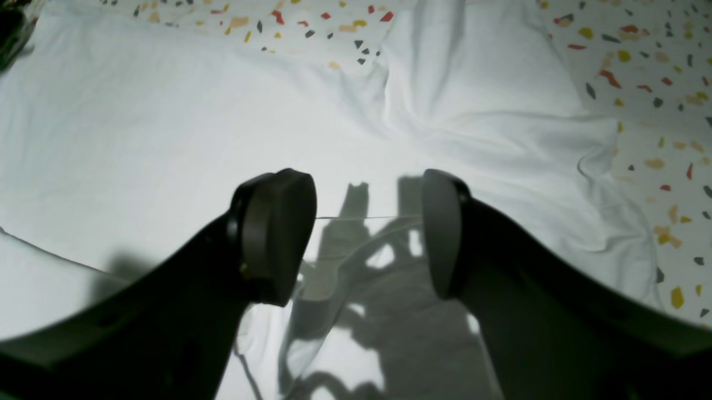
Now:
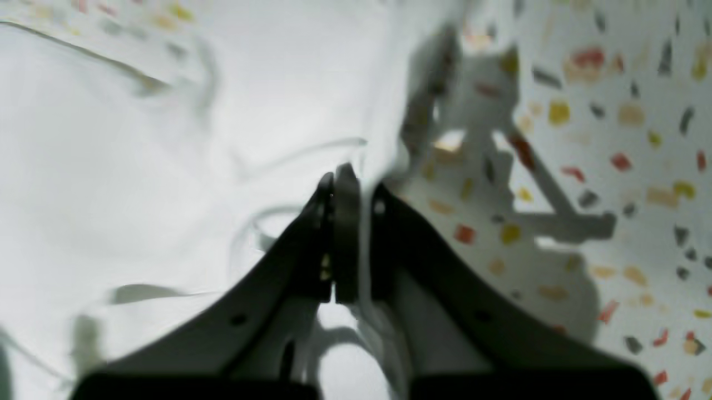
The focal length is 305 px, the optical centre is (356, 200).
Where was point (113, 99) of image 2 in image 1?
[330, 68]
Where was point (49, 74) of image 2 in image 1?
[280, 49]
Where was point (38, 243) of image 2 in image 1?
[260, 164]
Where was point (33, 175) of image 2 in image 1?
[260, 115]
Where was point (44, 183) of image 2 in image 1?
[269, 121]
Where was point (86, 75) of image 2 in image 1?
[310, 52]
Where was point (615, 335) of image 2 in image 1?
[698, 221]
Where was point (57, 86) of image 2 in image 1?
[286, 57]
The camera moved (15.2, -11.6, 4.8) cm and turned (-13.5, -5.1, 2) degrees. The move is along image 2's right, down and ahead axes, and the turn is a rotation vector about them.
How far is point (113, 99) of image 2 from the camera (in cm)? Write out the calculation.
Same point in image 1: (330, 68)
Lens distortion: small
Corrected for the turn = (330, 68) rotated by (13.5, 5.1, -2) degrees = (349, -27)
Shift in x = 349 - 113 = 236 px
Pixels from centre = 349 - 356 = -7 px
Depth = (focal length × move right - pixels from centre × move ahead) / shift = (305 × 15.2 - (-7) × 4.8) / 236 = (4636 - (-33.6)) / 236 = 4669.6 / 236 = 19.8 cm
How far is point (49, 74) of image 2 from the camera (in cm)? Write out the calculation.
Same point in image 1: (280, 49)
Lens distortion: small
Corrected for the turn = (280, 49) rotated by (13.5, 5.1, -2) degrees = (291, -47)
Shift in x = 291 - 49 = 242 px
Pixels from centre = 291 - 356 = -65 px
Depth = (focal length × move right - pixels from centre × move ahead) / shift = (305 × 15.2 - (-65) × 4.8) / 242 = (4636 - (-312)) / 242 = 4948 / 242 = 20.4 cm
